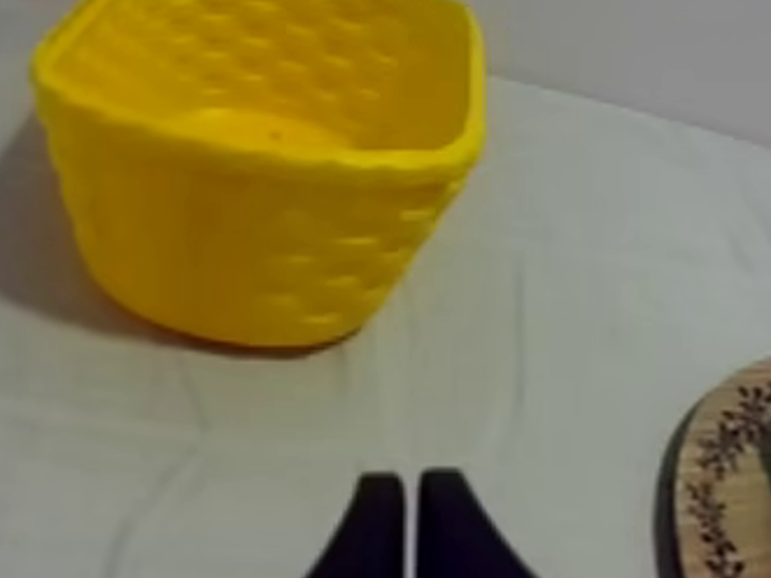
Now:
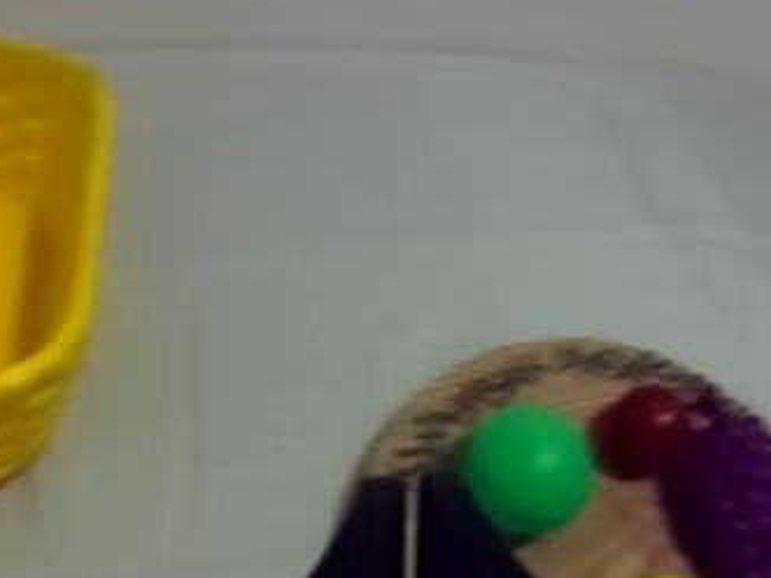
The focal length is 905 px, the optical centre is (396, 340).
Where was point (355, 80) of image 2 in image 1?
[657, 139]
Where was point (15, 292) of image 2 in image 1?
hidden
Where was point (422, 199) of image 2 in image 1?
[725, 236]
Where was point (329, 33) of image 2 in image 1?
[634, 95]
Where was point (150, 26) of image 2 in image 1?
hidden
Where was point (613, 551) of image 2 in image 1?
out of view
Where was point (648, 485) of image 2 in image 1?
out of view
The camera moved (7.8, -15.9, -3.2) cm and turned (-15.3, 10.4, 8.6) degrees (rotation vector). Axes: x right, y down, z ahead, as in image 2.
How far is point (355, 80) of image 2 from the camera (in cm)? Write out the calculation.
Match in image 1: (657, 139)
Lens distortion: too large to triangulate
Depth by eye ≈ 67.0 cm
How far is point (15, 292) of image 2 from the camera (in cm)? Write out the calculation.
Match in image 1: hidden, so can't triangulate
Depth by eye ≈ 47.0 cm
